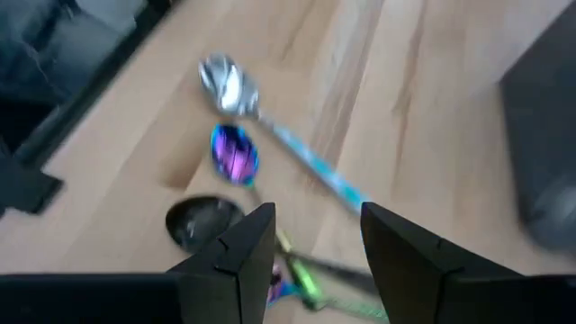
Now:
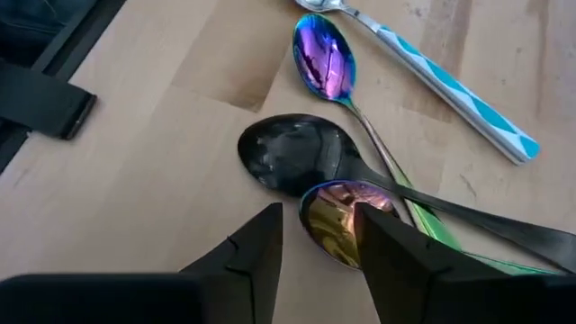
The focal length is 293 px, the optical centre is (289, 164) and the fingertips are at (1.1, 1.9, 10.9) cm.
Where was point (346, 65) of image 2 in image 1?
[246, 160]
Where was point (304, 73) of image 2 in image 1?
[217, 165]
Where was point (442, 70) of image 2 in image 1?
[320, 161]
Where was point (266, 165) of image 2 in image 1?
[188, 233]
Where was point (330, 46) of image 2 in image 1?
[235, 146]
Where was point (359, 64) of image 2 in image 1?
[262, 156]
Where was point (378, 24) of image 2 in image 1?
[278, 125]
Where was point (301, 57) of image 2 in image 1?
[215, 154]
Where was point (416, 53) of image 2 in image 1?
[302, 148]
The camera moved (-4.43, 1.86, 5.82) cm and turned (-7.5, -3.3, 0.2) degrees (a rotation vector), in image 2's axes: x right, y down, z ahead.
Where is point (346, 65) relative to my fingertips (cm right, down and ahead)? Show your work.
Same point in image 1: (246, 160)
Lens distortion: small
Corrected for the turn = (246, 160) rotated by (7.5, 3.3, -0.2) degrees = (263, 122)
Shift in x = 263 - 346 = -83 px
Pixels from centre = 263 - 289 = -26 px
Depth = (focal length × move right - pixels from centre × move ahead) / shift = (293 × (-4.43) - (-26) × 5.82) / (-83) = (-1297.99 - (-151.32)) / (-83) = -1146.67 / (-83) = 13.8 cm
Right of the camera = (x - centre x) × depth / focal length = (346 - 289) × 13.8 / 293 = 2.7 cm
Down from the camera = (y - centre y) × depth / focal length = (65 - 164) × 13.8 / 293 = -4.7 cm
Offset = (right, down, depth) - fingertips = (2.7, -4.7, 13.8) - (1.1, 1.9, 10.9) = (1.6, -6.6, 2.9) cm
Between the fingers? no
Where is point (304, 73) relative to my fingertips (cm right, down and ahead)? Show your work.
Same point in image 1: (217, 165)
Lens distortion: small
Corrected for the turn = (217, 165) rotated by (7.5, 3.3, -0.2) degrees = (234, 127)
Shift in x = 234 - 304 = -70 px
Pixels from centre = 234 - 289 = -55 px
Depth = (focal length × move right - pixels from centre × move ahead) / shift = (293 × (-4.43) - (-55) × 5.82) / (-70) = (-1297.99 - (-320.1)) / (-70) = -977.89 / (-70) = 14.0 cm
Right of the camera = (x - centre x) × depth / focal length = (304 - 289) × 14.0 / 293 = 0.7 cm
Down from the camera = (y - centre y) × depth / focal length = (73 - 164) × 14.0 / 293 = -4.3 cm
Offset = (right, down, depth) - fingertips = (0.7, -4.3, 14.0) - (1.1, 1.9, 10.9) = (-0.4, -6.2, 3.1) cm
Between the fingers? no
